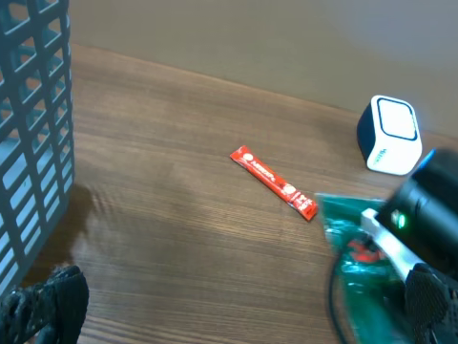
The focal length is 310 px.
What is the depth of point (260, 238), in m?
0.39
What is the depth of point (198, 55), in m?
0.62
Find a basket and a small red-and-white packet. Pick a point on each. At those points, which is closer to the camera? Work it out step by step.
Basket: at (9, 162), depth ≈ 19.8 cm
Small red-and-white packet: at (243, 158), depth ≈ 47.8 cm
Compare the depths: 19.8 < 47.8
Closer to the camera: basket
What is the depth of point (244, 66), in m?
0.63
